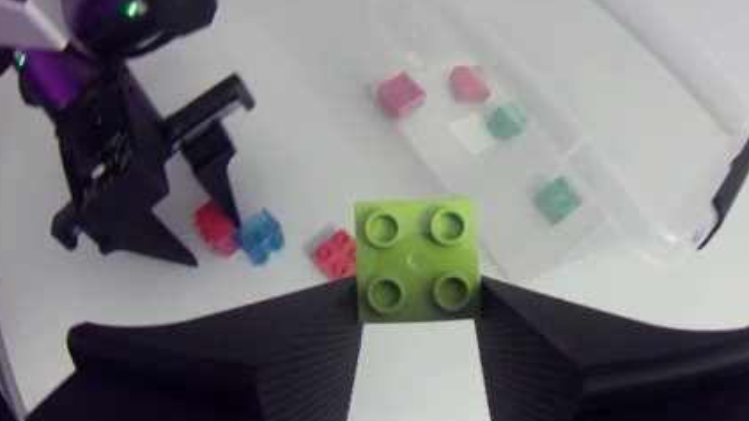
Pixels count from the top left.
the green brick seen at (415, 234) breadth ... 0.030 m
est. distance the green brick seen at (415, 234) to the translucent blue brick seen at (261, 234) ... 0.195 m
